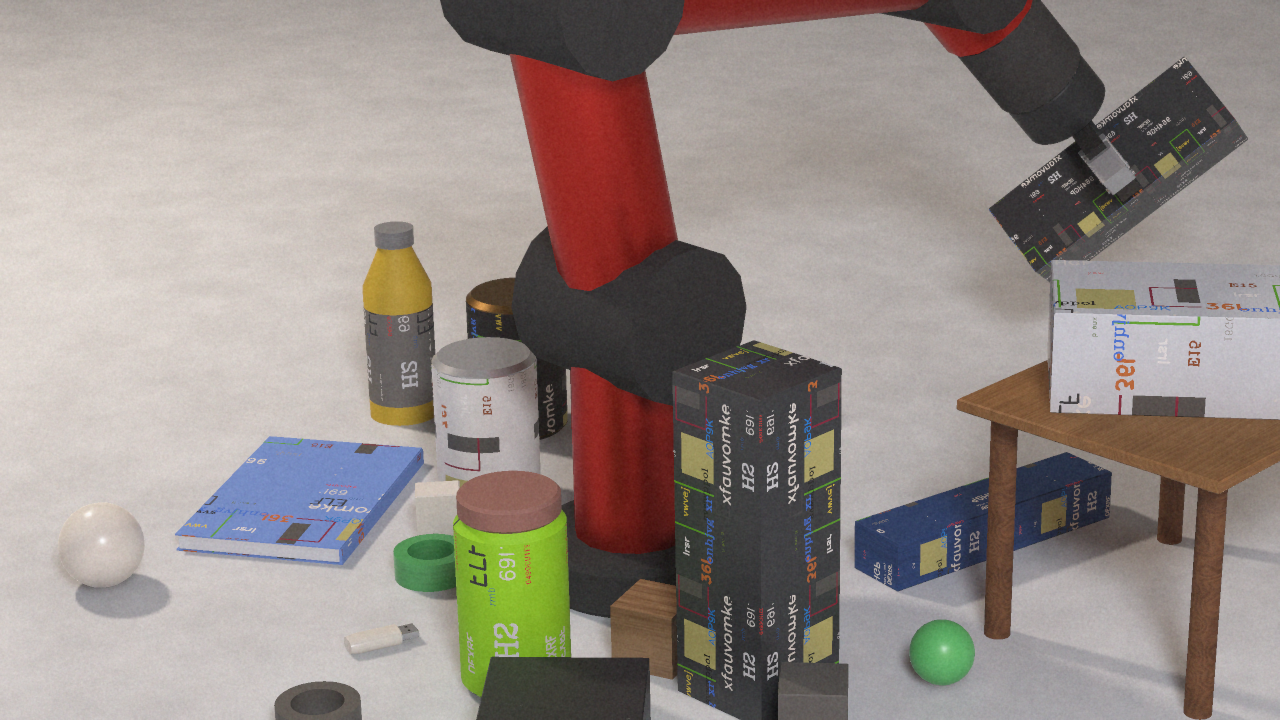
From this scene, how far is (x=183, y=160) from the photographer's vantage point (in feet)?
8.561

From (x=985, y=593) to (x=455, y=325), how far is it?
700 mm

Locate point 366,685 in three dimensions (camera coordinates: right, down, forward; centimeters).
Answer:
(-16.8, 20.0, 151.7)

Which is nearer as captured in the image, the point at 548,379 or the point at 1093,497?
the point at 1093,497

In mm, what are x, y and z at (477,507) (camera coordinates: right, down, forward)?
(-95, 87, 1448)

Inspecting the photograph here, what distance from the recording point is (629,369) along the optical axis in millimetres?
1524

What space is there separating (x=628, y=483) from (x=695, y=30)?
29.3 centimetres

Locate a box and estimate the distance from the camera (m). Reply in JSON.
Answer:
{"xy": [755, 523], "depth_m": 1.411}

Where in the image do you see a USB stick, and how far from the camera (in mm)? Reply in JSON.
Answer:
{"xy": [379, 638], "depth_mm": 1557}

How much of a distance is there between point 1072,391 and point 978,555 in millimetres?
219

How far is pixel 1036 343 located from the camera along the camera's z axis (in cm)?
204.7

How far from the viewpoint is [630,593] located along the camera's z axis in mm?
1534

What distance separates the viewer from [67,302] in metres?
2.194

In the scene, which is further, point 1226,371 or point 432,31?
point 432,31

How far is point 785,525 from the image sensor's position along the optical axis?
142.4 cm

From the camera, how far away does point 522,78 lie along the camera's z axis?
1482mm

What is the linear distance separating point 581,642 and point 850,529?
0.803 feet

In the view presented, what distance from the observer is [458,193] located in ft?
8.129

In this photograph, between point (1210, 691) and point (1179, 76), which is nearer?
point (1210, 691)
